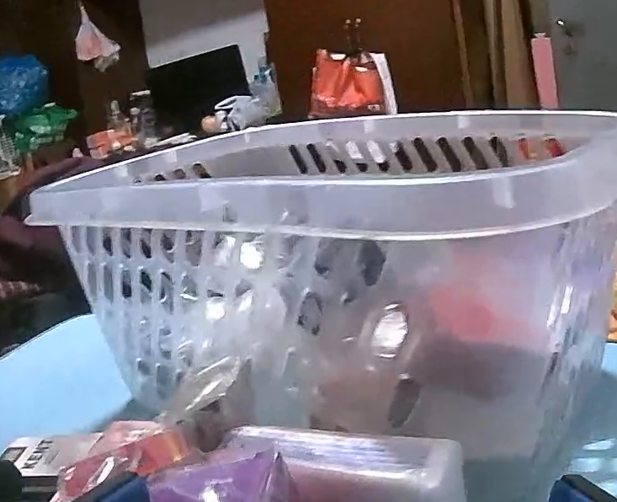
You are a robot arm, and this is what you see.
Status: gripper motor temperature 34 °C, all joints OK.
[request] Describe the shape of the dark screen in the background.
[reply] The dark screen looks flat and rectangular.
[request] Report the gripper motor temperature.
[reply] 34 °C
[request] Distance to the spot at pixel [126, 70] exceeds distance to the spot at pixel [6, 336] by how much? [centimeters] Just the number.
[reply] 226.1
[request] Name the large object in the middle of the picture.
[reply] A clear plastic basket.
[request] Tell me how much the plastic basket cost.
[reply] I can't tell what the basket cost from a photo.
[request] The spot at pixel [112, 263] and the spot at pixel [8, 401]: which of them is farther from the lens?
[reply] spot at pixel [8, 401]
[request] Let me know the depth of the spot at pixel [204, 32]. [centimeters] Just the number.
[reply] 309.1
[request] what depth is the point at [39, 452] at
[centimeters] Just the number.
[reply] 26.8
